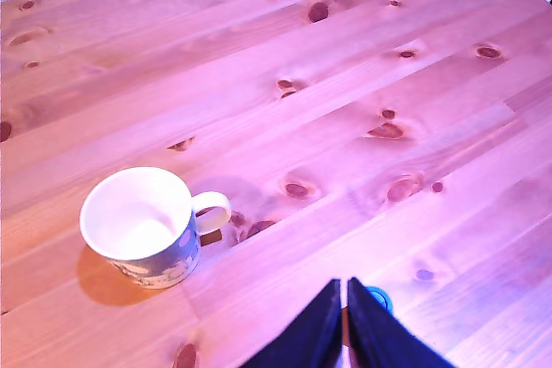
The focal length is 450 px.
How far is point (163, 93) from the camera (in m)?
0.524
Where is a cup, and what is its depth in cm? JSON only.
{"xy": [139, 222], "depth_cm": 42.2}
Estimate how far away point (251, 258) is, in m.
0.426
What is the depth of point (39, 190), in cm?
45.0
